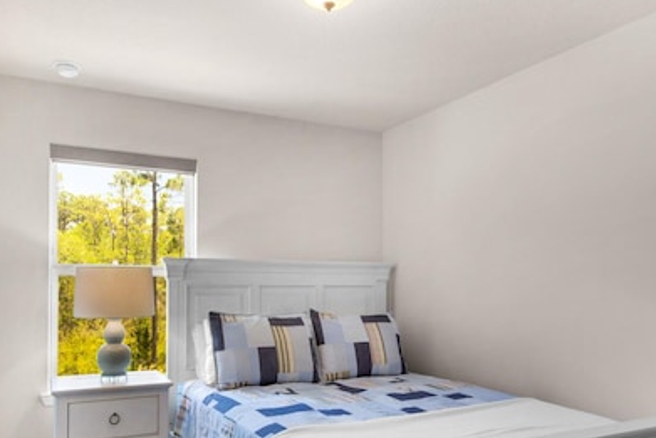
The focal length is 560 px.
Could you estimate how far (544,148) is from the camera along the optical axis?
3.06 metres

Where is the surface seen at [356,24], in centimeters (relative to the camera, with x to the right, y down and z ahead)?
(13, -88, 267)

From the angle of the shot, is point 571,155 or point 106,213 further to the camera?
point 106,213

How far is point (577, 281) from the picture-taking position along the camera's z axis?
2793mm

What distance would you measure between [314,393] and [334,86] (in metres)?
1.80

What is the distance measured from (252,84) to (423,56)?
1.01 m

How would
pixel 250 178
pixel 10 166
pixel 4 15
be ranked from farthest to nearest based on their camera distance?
1. pixel 250 178
2. pixel 10 166
3. pixel 4 15

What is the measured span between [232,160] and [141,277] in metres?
1.10

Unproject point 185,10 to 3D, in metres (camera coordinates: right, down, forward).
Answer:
(-0.62, -0.90, 2.52)

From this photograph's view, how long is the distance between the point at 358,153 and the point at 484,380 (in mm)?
1913

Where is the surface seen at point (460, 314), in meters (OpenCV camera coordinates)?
(0.84, 0.61, 3.52)

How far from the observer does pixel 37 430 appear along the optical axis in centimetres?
309

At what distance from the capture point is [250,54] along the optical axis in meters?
2.98

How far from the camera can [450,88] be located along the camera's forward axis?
3.50 metres

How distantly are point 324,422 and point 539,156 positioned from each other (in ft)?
6.04

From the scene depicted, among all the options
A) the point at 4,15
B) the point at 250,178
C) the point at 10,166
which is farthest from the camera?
the point at 250,178

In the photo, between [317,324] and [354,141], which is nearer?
[317,324]

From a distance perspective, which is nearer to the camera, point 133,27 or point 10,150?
point 133,27

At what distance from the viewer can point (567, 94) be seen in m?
2.96

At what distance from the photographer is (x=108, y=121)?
346 cm

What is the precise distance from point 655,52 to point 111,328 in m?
3.01

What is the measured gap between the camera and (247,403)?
8.49 ft

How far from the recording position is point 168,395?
3033 millimetres
